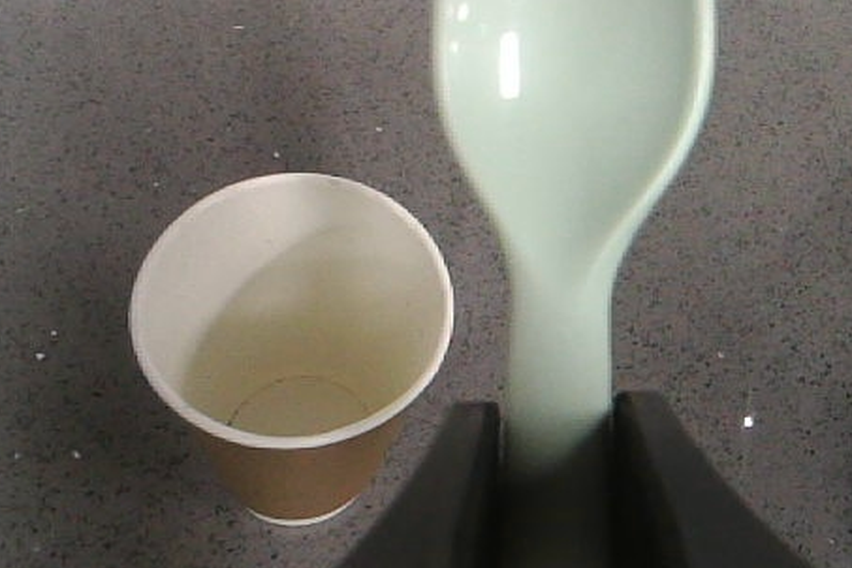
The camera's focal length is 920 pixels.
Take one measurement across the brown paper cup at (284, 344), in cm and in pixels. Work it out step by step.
True span ~ 8.4 cm
Endpoints: (187, 421), (427, 233)
Span in the image = sqrt((427 - 187)**2 + (421 - 233)**2) = 305 px
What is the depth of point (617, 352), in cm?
41.9
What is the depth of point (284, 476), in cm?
26.8
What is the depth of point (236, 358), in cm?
33.0
